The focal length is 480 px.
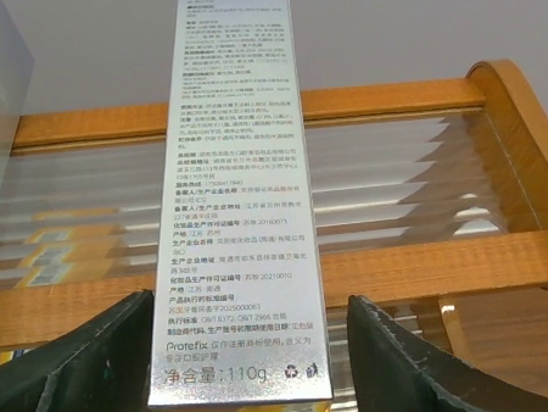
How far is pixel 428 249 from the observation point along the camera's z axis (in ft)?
0.555

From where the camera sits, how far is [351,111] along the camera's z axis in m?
0.208

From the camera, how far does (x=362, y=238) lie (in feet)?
0.581

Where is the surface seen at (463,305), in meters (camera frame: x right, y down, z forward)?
(0.188, 0.099, 0.466)

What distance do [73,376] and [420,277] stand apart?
4.61 inches

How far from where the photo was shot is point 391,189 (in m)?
0.189

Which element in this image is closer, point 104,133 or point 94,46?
point 104,133

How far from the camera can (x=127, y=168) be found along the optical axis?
0.194 m

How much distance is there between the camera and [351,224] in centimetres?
17.9

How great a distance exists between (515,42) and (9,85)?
326mm

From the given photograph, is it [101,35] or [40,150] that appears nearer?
[40,150]

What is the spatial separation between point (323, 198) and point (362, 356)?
7.5 centimetres

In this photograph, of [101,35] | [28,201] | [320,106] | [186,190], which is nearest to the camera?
[186,190]

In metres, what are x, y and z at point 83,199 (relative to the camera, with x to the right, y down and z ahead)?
(-0.075, -0.002, 0.186)

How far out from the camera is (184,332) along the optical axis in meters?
0.114

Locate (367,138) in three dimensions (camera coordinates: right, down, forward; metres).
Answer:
(0.040, -0.029, 0.204)

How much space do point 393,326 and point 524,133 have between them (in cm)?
11.6

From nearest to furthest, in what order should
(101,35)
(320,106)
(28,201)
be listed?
(28,201) → (320,106) → (101,35)

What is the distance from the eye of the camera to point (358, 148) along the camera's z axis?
0.658 feet

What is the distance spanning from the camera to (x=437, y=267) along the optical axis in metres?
0.166

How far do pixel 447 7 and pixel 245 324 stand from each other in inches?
11.28

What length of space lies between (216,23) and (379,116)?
0.263 feet
